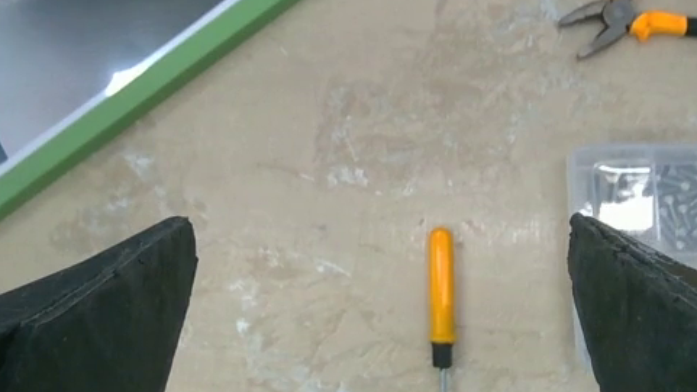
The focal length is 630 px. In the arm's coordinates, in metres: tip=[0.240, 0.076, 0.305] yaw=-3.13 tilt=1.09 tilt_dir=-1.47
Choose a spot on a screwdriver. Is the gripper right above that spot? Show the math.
Screwdriver: at (441, 238)
Where the gripper would land: (454, 273)
Gap right in the picture ≈ -0.008 m
Gap up in the picture ≈ 0.023 m
Picture right, in the arm's axes = (cos(yaw), sin(yaw)) = (cos(-3.13), sin(-3.13)) = (-1.000, -0.012)
Picture up, in the arm's axes = (-sin(yaw), cos(yaw)) = (0.012, -1.000)
Move = gap right * picture right + gap up * picture up = -0.008 * (-1.000, -0.012) + 0.023 * (0.012, -1.000) = (0.008, -0.023) m
Goal = tip + move = (0.240, 0.076) + (0.008, -0.023) = (0.248, 0.053) m
Length of the move = sqrt(0.008^2 + (-0.023)^2) = 0.024 m
Lined up (within 0.02 m)? 0.024 >= 0.02, so no
